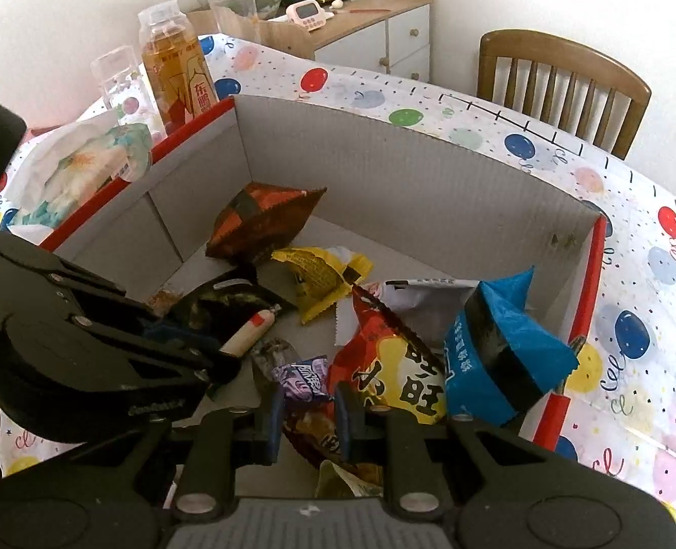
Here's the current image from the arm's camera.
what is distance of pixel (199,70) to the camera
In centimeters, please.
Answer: 34.2 centimeters
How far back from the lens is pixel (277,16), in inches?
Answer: 27.2 inches
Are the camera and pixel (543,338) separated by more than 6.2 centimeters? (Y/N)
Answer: Y
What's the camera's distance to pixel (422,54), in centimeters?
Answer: 92.7 centimeters
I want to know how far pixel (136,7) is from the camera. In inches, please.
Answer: 20.9 inches
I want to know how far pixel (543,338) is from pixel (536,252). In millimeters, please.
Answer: 100 millimeters
